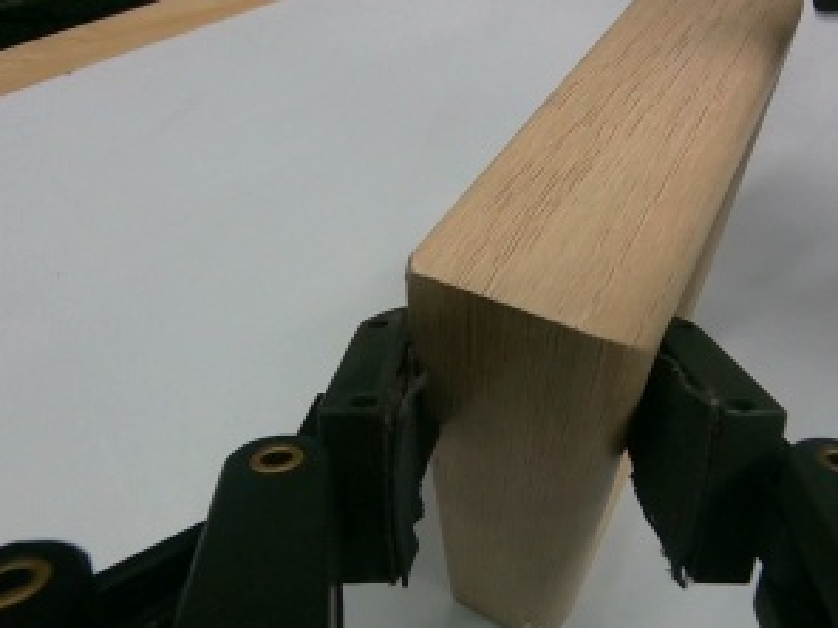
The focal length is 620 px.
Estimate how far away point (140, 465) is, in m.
0.187
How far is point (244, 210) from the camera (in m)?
0.260
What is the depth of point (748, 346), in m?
0.221
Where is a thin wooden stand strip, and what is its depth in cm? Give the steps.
Pixel: (553, 267)
Opposite edges: (434, 230), (667, 320)
Apparent span = √((667 − 434)² + (320 − 230)²) = 250 px
Physical span ≈ 3.1 cm
Depth = focal length × physical span ÷ apparent span = 620 × 3.1 ÷ 250 = 7.7 cm
